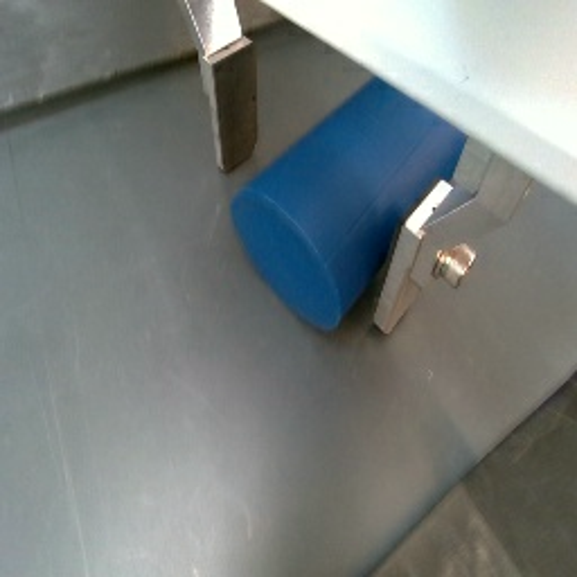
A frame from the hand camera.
Identify whichever of the surface at (111, 190) and the surface at (359, 273) lies farther from the camera.
The surface at (111, 190)

Does the surface at (149, 309) sit beyond the 200mm mark from the camera?
No

i need the depth for the surface at (138, 278)
Report lengths in millimeters.
140mm

How far away from the viewer does the surface at (246, 499) sit, in millimeters?
105mm

